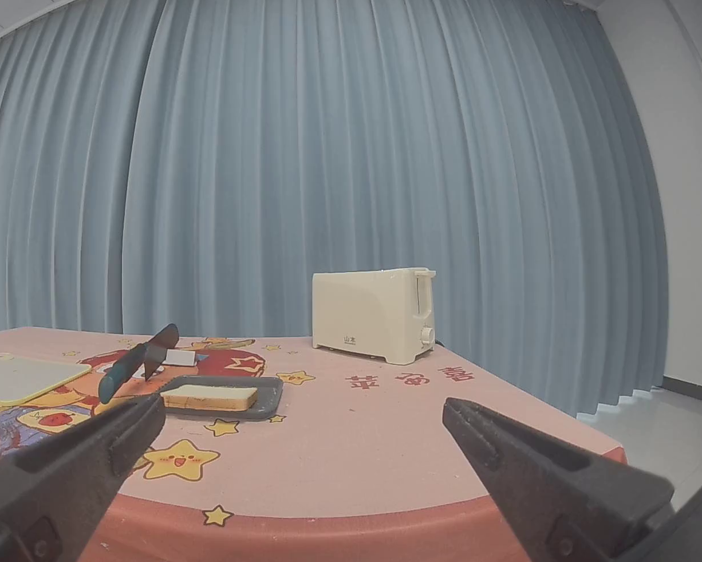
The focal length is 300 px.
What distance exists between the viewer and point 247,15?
111.3cm

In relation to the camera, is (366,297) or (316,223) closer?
(366,297)

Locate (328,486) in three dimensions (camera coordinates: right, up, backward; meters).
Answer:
(-0.012, -0.151, -0.195)

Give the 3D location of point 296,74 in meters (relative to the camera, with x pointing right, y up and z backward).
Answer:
(-0.223, 0.939, -1.146)

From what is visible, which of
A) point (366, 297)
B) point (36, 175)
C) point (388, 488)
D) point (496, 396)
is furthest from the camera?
point (36, 175)

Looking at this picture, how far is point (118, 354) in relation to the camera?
0.478 metres

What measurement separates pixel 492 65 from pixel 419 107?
0.528 meters

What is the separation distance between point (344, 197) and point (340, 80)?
56.8cm

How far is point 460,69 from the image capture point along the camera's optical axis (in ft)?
4.022

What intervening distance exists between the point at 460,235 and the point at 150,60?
1.713m

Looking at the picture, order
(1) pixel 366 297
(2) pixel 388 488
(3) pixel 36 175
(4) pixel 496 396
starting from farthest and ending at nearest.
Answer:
(3) pixel 36 175, (1) pixel 366 297, (4) pixel 496 396, (2) pixel 388 488

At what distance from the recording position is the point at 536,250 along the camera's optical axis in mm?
1308

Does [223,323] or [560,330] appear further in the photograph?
[560,330]

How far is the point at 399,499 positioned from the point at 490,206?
1332 mm

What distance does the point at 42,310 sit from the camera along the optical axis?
100.1 centimetres

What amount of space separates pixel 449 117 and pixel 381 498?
4.805 feet

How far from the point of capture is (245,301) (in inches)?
45.06

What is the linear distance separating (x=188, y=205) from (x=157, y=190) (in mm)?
173

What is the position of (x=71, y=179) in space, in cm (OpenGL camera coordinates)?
(-133.8, 47.3, -99.9)

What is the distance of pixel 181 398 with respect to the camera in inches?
10.64

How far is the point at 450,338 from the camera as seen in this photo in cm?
127.2

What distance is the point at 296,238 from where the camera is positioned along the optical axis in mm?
1167

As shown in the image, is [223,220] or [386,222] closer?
[223,220]
